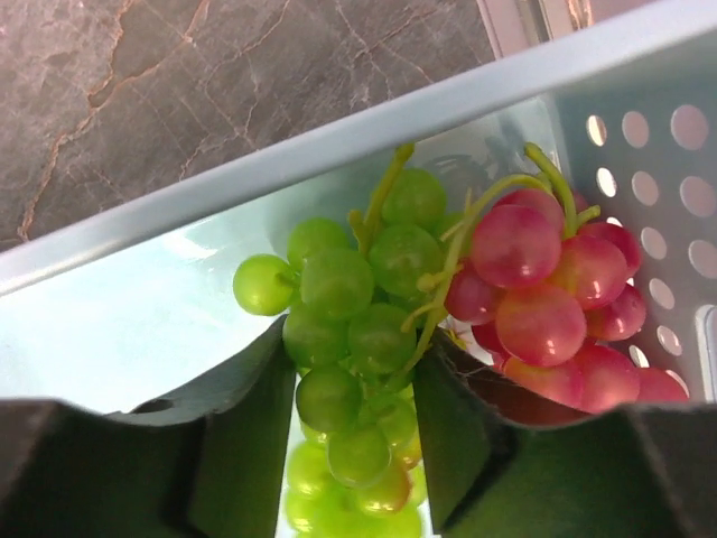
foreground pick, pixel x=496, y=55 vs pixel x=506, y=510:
Pixel x=506, y=510.
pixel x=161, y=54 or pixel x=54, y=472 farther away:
Pixel x=161, y=54.
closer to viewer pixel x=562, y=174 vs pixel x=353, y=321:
Pixel x=353, y=321.
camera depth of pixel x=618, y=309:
11.7 centimeters.
